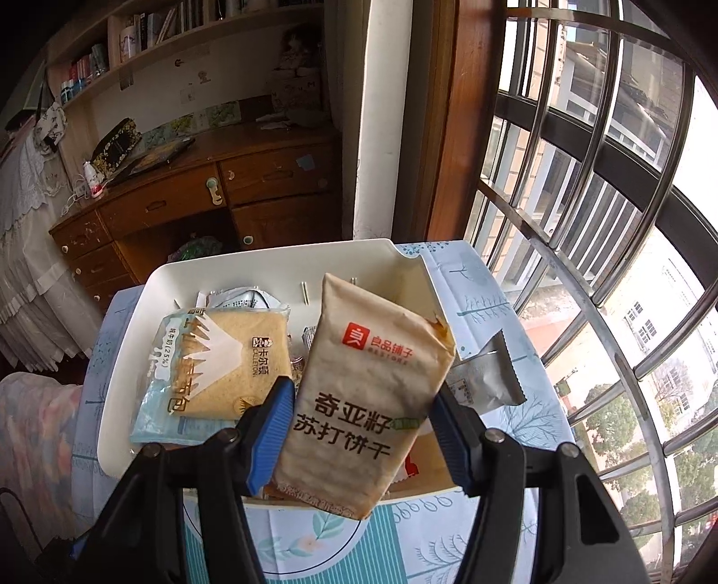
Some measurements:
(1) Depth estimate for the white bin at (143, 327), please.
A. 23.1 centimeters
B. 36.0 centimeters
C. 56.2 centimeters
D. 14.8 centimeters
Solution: A. 23.1 centimeters
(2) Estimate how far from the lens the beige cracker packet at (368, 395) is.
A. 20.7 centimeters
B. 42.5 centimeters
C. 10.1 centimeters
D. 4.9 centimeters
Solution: C. 10.1 centimeters
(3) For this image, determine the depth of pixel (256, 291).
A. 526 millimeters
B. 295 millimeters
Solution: B. 295 millimeters
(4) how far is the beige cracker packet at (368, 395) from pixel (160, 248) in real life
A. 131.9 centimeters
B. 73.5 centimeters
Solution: A. 131.9 centimeters
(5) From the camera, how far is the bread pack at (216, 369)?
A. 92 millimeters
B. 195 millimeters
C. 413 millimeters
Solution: B. 195 millimeters
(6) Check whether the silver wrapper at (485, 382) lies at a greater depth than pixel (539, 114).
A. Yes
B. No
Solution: B. No
